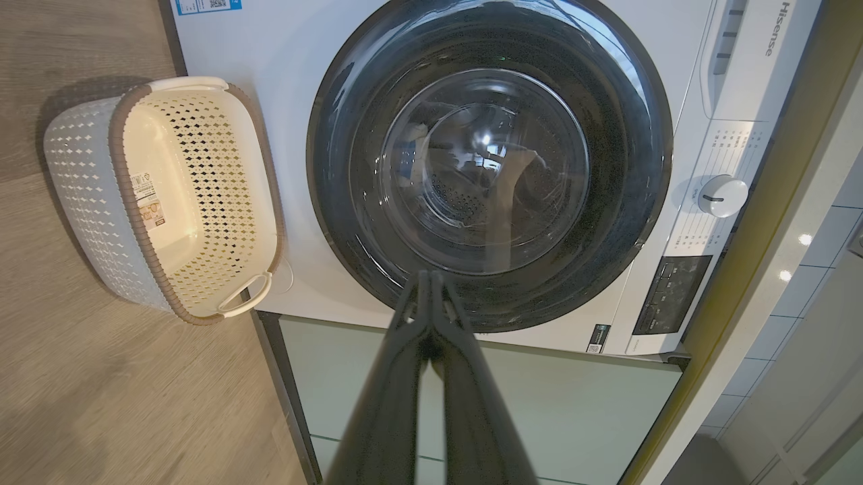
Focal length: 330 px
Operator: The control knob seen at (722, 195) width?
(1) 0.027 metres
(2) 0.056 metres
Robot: (2) 0.056 metres
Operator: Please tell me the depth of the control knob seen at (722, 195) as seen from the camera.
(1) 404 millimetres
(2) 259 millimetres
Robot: (1) 404 millimetres
